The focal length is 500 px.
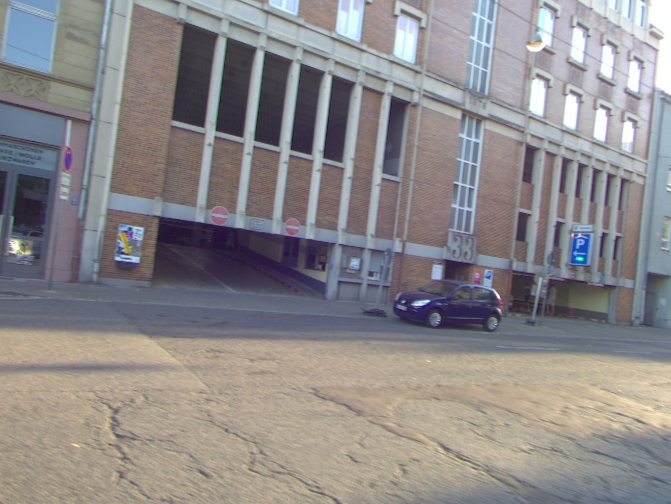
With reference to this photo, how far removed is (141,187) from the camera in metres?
15.3

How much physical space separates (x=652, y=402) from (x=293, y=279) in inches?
621

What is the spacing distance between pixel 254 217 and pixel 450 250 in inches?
339

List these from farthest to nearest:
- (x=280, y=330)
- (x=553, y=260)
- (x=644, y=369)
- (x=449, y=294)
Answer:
(x=553, y=260) > (x=449, y=294) > (x=644, y=369) > (x=280, y=330)

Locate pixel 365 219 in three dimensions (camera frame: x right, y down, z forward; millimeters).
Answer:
(1162, -1205, 19446)

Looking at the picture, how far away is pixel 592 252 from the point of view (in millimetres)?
24175

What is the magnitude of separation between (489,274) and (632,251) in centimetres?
1159

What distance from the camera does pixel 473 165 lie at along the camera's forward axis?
2216 centimetres

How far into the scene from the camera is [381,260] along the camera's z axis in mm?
20136

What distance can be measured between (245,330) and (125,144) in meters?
8.13

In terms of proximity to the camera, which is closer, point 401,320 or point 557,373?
point 557,373

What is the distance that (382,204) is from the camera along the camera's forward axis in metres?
19.8

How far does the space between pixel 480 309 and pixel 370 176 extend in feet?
21.3

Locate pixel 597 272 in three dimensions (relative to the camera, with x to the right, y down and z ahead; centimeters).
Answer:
(1412, 108, 2655)

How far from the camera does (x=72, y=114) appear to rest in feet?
46.4

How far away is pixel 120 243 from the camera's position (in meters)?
14.8

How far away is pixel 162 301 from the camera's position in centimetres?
1356

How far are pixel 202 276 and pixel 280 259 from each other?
16.8ft

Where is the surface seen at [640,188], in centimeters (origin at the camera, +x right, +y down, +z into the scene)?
(1767, -352, 2850)

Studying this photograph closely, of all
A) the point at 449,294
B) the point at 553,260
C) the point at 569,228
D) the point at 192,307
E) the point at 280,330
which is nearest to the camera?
the point at 280,330

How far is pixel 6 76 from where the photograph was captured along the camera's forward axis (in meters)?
13.6

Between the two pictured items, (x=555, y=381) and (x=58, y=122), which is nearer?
(x=555, y=381)

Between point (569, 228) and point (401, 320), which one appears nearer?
point (401, 320)
